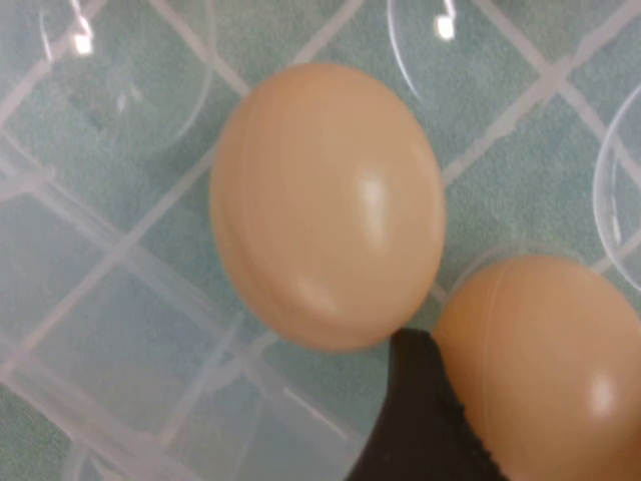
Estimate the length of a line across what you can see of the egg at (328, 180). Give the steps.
Real span ≈ 5.0 cm
Edge pixels: (328, 64), (328, 350)
Span in pixels = 350 − 64 = 286 px
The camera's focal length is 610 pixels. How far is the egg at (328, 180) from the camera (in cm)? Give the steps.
Distance from the camera = focal length × real span ÷ span in pixels = 610 × 5.0 ÷ 286 = 10.7 cm
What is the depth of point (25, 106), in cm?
14.3
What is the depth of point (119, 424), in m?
0.161
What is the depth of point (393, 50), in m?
0.130
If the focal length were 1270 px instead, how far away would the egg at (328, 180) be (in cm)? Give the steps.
Distance from the camera = focal length × real span ÷ span in pixels = 1270 × 5.0 ÷ 286 = 22.2 cm
